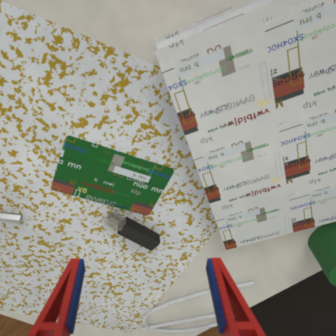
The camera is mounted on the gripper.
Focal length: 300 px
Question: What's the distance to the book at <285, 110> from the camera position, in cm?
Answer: Roughly 18.8 cm.

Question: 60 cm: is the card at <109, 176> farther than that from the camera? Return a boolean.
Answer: False

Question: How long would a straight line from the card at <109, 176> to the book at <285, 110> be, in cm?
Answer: Roughly 13.1 cm.

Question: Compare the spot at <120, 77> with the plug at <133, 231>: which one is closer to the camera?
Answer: The spot at <120, 77>.

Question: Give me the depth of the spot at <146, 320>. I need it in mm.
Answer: Roughly 367 mm.

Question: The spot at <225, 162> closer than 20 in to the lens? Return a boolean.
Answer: True

